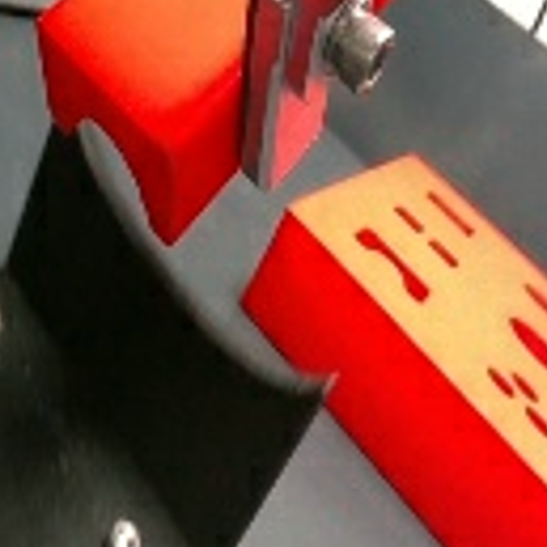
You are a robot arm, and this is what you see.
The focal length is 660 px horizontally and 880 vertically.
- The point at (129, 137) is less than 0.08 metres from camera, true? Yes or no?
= no
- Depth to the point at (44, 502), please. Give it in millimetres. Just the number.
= 198
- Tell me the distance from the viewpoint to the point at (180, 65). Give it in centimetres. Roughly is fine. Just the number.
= 12
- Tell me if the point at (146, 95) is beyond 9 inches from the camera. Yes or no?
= no
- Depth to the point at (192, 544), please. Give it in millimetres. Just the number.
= 222
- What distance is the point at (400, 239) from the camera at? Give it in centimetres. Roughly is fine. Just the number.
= 39
